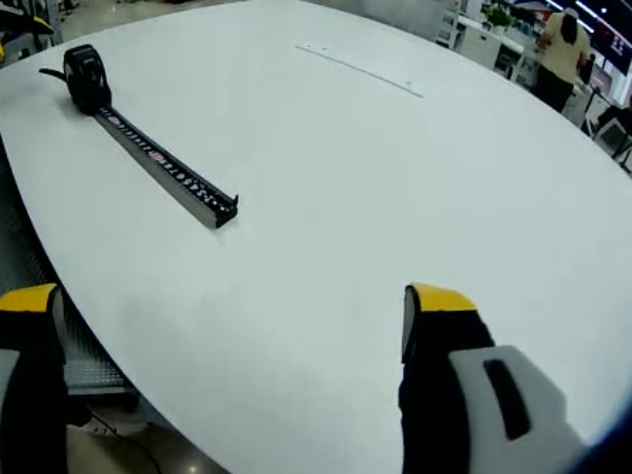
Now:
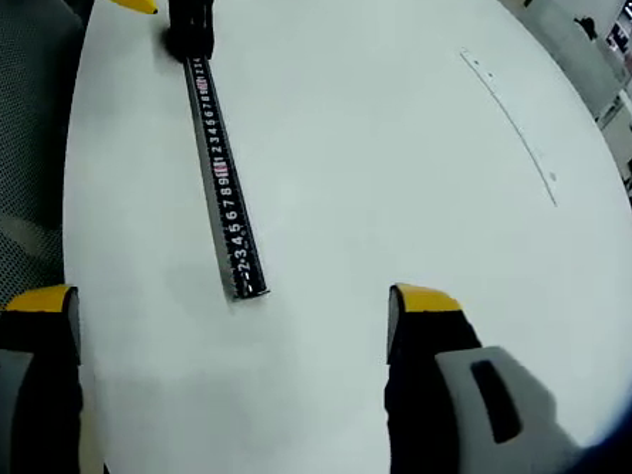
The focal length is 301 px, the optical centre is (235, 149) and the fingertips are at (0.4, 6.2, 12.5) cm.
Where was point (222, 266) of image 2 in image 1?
[195, 211]
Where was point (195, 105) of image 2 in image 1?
[115, 133]
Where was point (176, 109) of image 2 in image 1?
[101, 144]
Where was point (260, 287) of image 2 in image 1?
[229, 205]
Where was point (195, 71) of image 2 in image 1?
[104, 115]
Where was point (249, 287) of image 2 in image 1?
[223, 209]
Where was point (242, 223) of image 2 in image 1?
[191, 177]
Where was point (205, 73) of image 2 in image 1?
[112, 113]
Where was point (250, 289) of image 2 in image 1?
[223, 210]
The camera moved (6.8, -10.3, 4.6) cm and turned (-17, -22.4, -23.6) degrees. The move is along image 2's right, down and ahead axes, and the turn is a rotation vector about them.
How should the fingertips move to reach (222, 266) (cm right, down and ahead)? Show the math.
In image 1: (195, 211)
Lens distortion: small
Corrected for the turn = (195, 211) rotated by (17, 22.4, 23.6) degrees = (309, 126)
Shift in y = 126 - 266 = -140 px
Pixels from centre = 126 - 149 = -23 px
Depth = (focal length * move down - pixels from centre * move ahead) / shift = (301 * (-10.3) - (-23) * 4.6) / (-140) = (-3100.3 - (-105.8)) / (-140) = -2994.5 / (-140) = 21.4 cm
Right of the camera ~ -1.0 cm
Down from the camera ~ 8.8 cm
Offset = (right, down, depth) - fingertips = (-1.0, 8.8, 21.4) - (0.4, 6.2, 12.5) = (-1.4, 2.6, 8.9) cm
Between the fingers? no
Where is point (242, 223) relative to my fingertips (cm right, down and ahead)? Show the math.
In image 1: (191, 177)
Lens distortion: small
Corrected for the turn = (191, 177) rotated by (17, 22.4, 23.6) degrees = (319, 92)
Shift in y = 92 - 223 = -131 px
Pixels from centre = 92 - 149 = -57 px
Depth = (focal length * move down - pixels from centre * move ahead) / shift = (301 * (-10.3) - (-57) * 4.6) / (-131) = (-3100.3 - (-262.2)) / (-131) = -2838.1 / (-131) = 21.7 cm
Right of the camera = (x - centre x) * depth / focal length = (242 - 235) * 21.7 / 301 = 0.5 cm
Down from the camera = (y - centre y) * depth / focal length = (223 - 149) * 21.7 / 301 = 5.3 cm
Offset = (right, down, depth) - fingertips = (0.5, 5.3, 21.7) - (0.4, 6.2, 12.5) = (0.1, -0.9, 9.2) cm
Between the fingers? no
